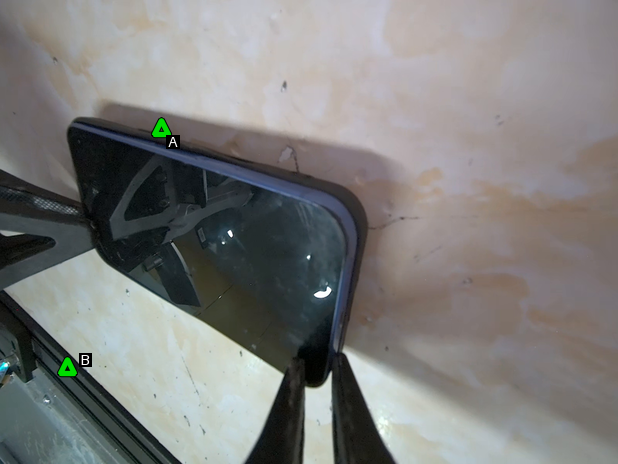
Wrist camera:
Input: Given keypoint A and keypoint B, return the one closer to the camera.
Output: keypoint A
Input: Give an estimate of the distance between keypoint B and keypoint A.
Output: 25.6cm
